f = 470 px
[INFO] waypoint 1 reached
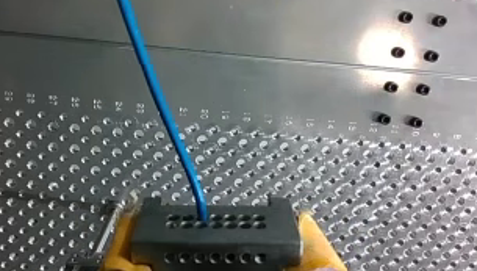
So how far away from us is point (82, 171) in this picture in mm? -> ~445 millimeters
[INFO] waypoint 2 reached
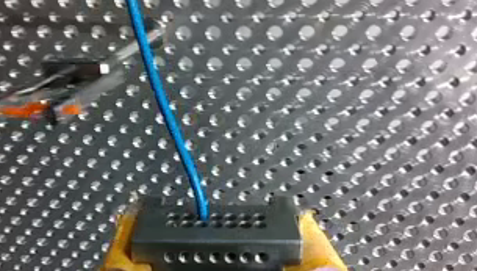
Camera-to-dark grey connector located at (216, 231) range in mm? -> ~114 millimeters
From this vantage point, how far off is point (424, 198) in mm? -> ~337 millimeters
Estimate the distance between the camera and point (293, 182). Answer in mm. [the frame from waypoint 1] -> ~463 millimeters
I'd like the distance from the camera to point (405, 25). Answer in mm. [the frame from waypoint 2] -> ~297 millimeters
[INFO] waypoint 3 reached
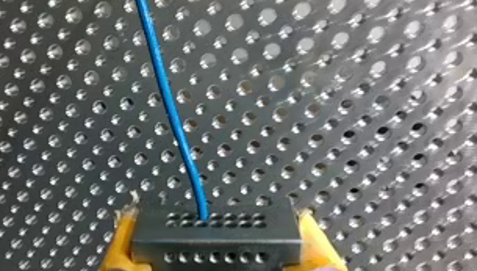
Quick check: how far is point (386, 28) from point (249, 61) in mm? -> ~80 millimeters
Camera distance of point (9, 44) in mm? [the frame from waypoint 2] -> ~339 millimeters
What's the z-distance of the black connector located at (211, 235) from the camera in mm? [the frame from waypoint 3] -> ~112 millimeters
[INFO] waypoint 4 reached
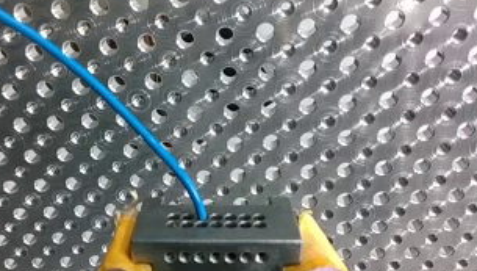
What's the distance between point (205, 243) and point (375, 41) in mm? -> ~161 millimeters
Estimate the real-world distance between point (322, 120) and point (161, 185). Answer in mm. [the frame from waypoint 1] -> ~166 millimeters
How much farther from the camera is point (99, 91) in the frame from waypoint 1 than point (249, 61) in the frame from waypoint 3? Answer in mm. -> 134 millimeters
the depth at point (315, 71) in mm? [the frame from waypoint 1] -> ~437 millimeters
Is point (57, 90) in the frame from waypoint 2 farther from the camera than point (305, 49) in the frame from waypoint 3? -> no
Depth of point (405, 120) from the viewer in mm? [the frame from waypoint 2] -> ~318 millimeters
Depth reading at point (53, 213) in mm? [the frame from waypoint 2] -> ~387 millimeters
